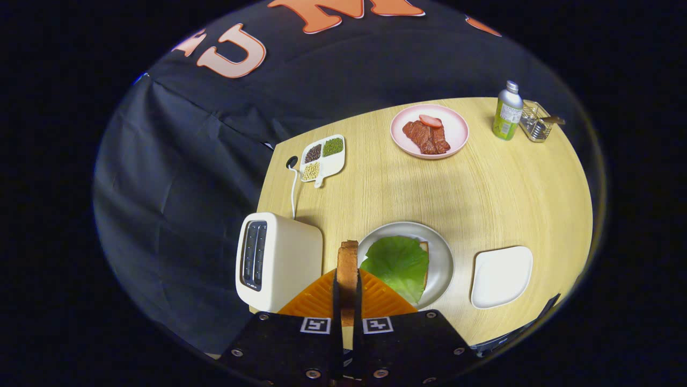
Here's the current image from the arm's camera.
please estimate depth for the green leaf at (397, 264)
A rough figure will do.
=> ~294 millimetres.
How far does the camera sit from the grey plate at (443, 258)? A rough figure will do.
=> ~276 millimetres.
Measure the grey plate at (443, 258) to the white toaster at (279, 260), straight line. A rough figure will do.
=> ~293 millimetres.
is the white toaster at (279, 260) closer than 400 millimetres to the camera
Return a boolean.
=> True
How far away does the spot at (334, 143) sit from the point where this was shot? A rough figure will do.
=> ~534 millimetres.
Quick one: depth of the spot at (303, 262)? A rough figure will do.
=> ~326 millimetres.
